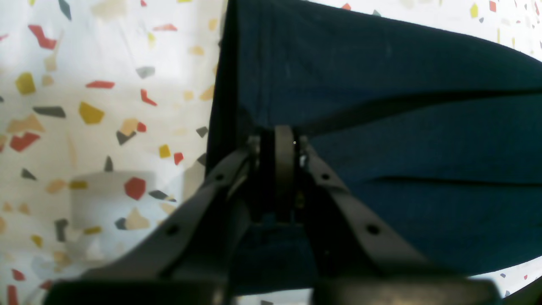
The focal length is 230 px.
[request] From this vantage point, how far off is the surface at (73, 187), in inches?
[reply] 5.5 inches or so.
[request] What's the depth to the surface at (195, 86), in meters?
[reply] Estimated at 0.146 meters.
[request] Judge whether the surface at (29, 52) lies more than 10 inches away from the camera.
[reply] no
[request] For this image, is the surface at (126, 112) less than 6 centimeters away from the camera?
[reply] no
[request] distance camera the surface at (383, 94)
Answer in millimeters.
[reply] Close to 161 millimeters.
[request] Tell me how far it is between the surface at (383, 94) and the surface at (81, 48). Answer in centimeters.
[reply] Close to 19.0 centimeters.
